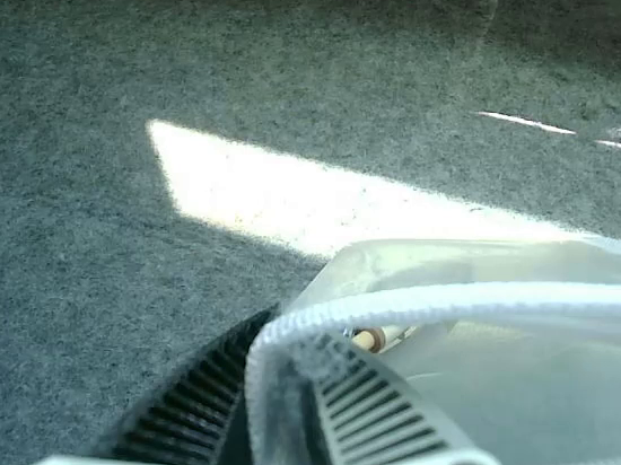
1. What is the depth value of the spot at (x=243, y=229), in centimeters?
Roughly 29.6 centimeters.
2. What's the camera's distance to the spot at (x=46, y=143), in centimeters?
Roughly 31.0 centimeters.
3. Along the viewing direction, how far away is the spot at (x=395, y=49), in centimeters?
Roughly 35.4 centimeters.
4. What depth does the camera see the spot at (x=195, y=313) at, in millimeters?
Roughly 275 millimeters.
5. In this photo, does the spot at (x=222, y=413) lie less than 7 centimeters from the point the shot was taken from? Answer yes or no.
No.
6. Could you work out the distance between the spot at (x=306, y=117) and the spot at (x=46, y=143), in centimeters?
Roughly 16.1 centimeters.
